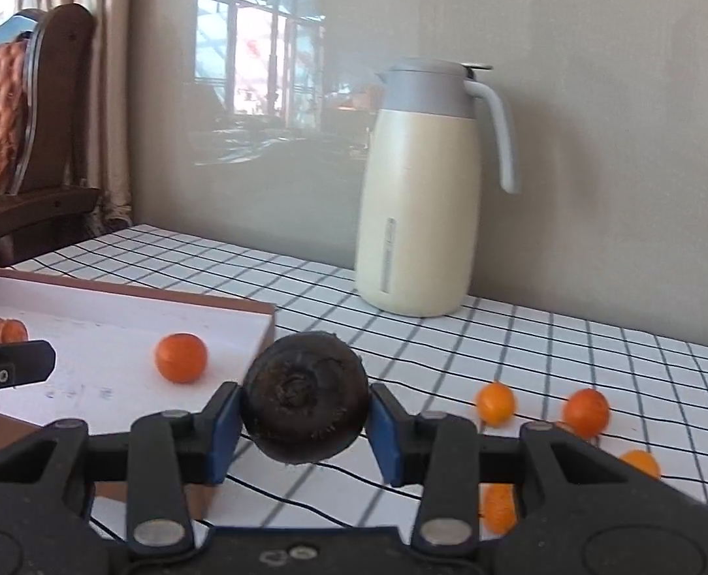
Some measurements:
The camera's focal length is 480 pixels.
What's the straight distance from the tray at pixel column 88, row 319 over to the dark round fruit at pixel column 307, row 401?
Approximately 39.7 centimetres.

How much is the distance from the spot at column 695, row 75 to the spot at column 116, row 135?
About 90.2 centimetres apart.

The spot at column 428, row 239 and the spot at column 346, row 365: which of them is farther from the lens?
My answer is the spot at column 428, row 239.

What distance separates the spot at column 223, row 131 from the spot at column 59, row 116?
30.2 centimetres or so.

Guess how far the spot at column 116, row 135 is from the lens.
About 76.4 centimetres from the camera.

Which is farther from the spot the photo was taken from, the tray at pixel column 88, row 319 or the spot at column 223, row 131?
The spot at column 223, row 131 is more distant.

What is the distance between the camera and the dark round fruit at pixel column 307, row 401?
12.8 centimetres or so.

